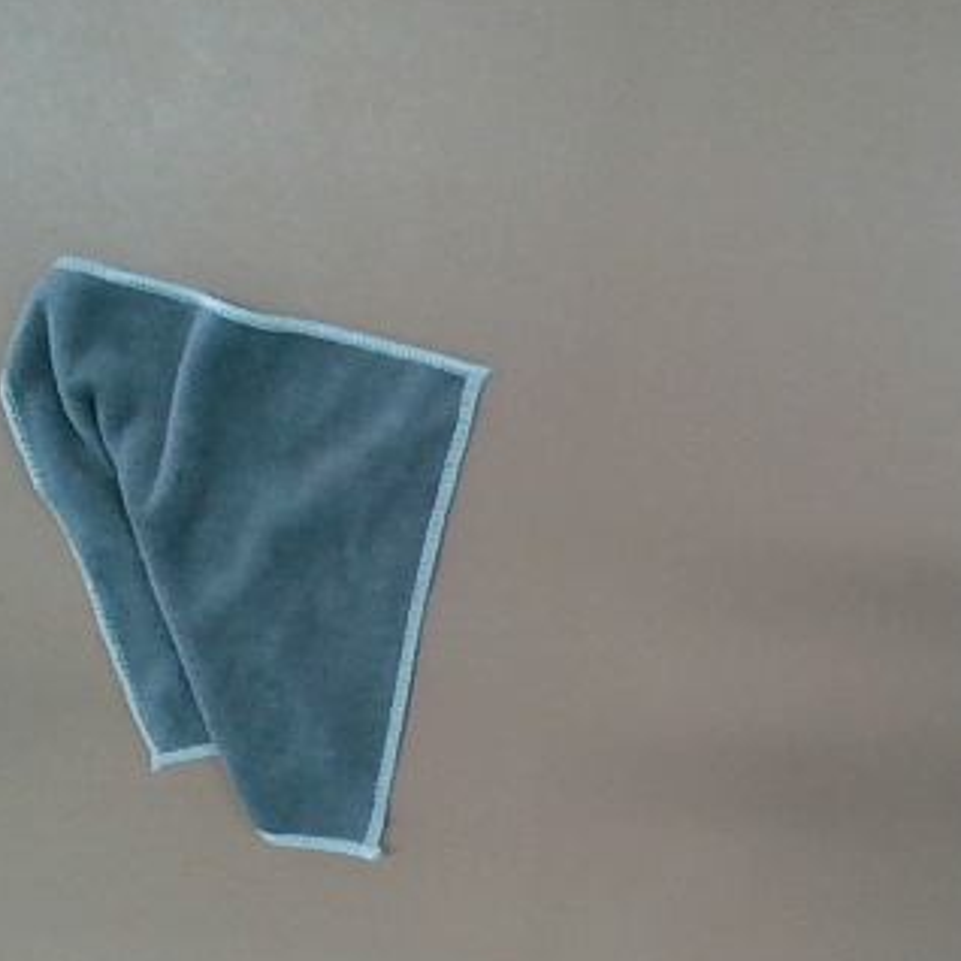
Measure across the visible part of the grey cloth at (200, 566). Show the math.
Physical span ≈ 21.7 cm
Endpoints: (157, 763), (257, 315)
Span in pixels = sqrt((257 - 157)^2 + (763 - 315)^2) = 459 px
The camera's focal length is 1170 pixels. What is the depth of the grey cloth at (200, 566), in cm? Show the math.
Distance from the camera = focal length * physical span / span in pixels = 1170 * 21.7 / 459 = 55.3 cm
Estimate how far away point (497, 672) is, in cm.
54.8
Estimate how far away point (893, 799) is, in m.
0.566
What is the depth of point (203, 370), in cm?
50.1
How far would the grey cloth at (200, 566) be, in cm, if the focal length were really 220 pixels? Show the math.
Distance from the camera = focal length * physical span / span in pixels = 220 * 21.7 / 459 = 10.4 cm
